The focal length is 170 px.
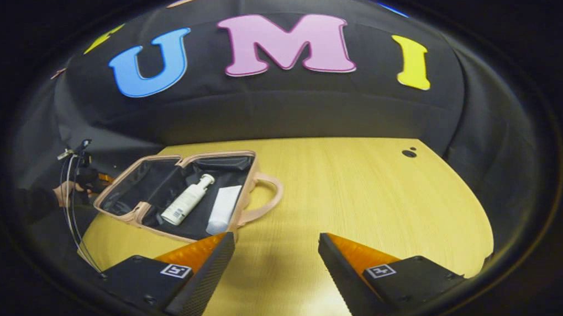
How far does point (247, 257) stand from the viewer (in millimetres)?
227

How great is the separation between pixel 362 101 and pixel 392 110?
0.448ft

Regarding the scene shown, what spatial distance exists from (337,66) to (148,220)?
67.0 cm

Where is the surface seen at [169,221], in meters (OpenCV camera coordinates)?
(-0.255, 0.155, 0.286)

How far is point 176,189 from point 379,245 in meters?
0.485

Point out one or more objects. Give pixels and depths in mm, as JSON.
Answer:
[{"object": "pump bottle", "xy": [187, 200], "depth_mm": 324}, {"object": "white tube", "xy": [222, 218], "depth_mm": 280}]

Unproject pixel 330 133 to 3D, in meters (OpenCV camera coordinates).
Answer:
(0.180, -0.105, 0.591)

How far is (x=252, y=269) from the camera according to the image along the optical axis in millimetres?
206

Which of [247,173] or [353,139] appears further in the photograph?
[353,139]

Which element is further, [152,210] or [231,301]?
[152,210]

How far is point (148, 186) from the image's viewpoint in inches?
12.07

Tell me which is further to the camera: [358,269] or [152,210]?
[152,210]

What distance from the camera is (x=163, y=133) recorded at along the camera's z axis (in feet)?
1.873

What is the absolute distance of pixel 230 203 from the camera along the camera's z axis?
1.058ft

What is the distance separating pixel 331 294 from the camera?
153mm

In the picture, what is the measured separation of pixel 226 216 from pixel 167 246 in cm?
16.1

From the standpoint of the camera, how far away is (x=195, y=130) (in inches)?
22.73

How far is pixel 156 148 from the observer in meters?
0.643
